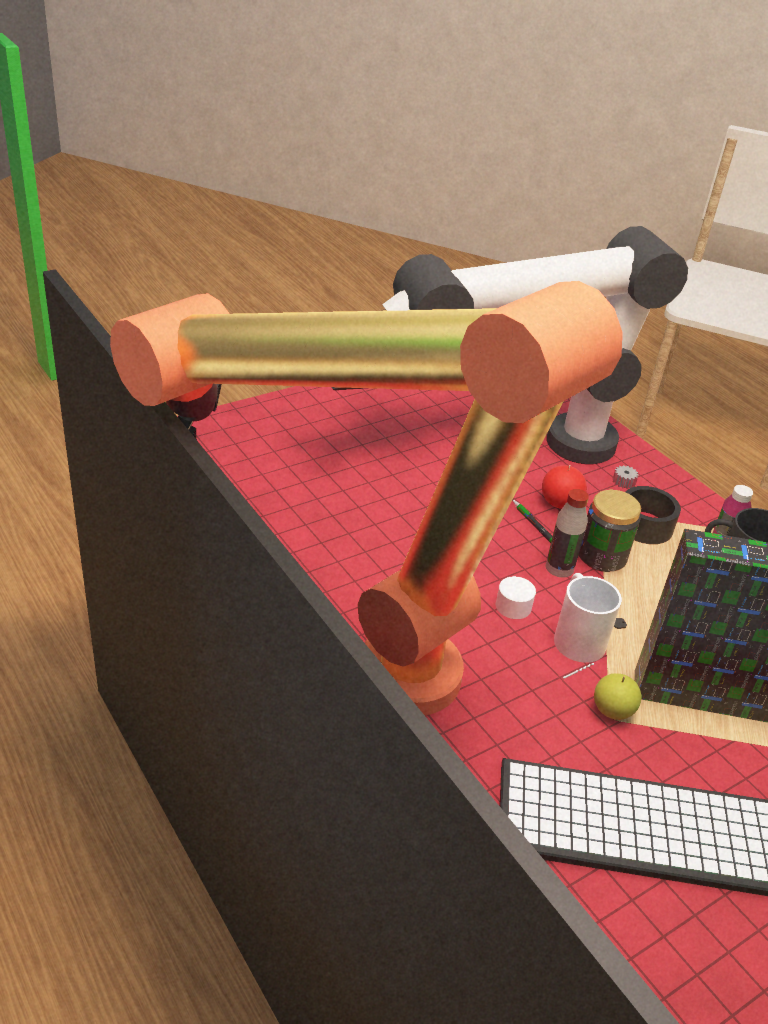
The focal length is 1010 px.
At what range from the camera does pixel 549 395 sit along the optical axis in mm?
927

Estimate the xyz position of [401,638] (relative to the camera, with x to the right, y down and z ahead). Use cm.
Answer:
(2.2, 15.6, 125.2)

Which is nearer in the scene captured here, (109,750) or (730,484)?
(109,750)

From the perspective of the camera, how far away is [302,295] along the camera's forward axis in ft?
11.918

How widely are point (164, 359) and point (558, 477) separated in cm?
74.4

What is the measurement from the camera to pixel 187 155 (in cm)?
428.1

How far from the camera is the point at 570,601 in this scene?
1.392 meters

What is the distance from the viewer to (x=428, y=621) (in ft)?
4.062

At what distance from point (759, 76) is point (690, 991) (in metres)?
3.087

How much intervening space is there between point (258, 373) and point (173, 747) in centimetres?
82.1

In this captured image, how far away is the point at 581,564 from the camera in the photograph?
1.601m

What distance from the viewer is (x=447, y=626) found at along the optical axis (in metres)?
1.264

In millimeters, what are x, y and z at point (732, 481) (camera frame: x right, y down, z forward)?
(1014, -89, 2949)

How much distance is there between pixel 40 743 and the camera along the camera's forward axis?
6.631 feet

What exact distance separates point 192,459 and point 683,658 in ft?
2.236

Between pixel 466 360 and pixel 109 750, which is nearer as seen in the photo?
pixel 466 360

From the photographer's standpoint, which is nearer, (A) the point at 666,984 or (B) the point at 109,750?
(A) the point at 666,984
